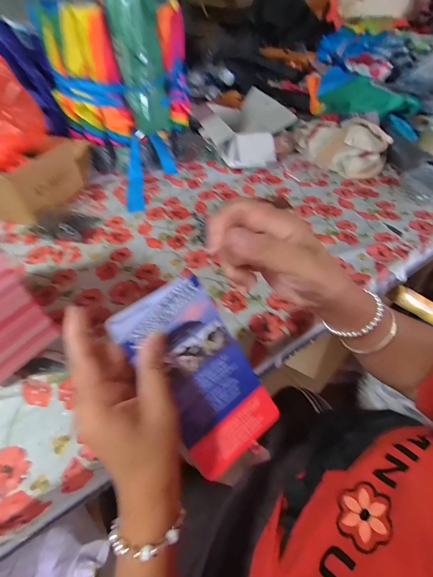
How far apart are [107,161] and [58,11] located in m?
0.259

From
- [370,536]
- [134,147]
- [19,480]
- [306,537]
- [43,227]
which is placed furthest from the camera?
[134,147]

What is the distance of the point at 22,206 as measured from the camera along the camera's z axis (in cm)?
48.5

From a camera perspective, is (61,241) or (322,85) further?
(322,85)

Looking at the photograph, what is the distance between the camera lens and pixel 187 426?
22.9 cm

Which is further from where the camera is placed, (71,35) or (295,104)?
(295,104)

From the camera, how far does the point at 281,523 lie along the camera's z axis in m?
0.263

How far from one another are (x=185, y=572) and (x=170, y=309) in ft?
1.031

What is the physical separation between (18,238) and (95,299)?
25.3 cm

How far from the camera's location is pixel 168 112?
0.620 m

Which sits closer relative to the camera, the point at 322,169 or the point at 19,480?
the point at 19,480

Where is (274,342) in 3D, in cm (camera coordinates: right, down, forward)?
(7.7, 7.2, 34.1)

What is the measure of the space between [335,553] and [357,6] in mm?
2095

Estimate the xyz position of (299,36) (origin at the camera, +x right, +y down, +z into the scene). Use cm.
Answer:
(32.0, -96.9, 98.9)

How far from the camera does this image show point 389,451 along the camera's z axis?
0.689 ft

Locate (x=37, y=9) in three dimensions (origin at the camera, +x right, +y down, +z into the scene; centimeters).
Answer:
(-31.8, -49.6, 45.8)

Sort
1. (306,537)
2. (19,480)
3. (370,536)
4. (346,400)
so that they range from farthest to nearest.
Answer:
(346,400) → (19,480) → (306,537) → (370,536)

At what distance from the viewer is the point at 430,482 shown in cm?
18.1

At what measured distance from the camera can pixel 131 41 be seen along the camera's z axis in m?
0.473

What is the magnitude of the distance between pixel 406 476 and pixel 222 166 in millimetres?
683

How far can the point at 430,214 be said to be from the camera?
52.8 centimetres

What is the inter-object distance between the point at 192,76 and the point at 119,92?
1.637ft

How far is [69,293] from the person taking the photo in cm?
39.7
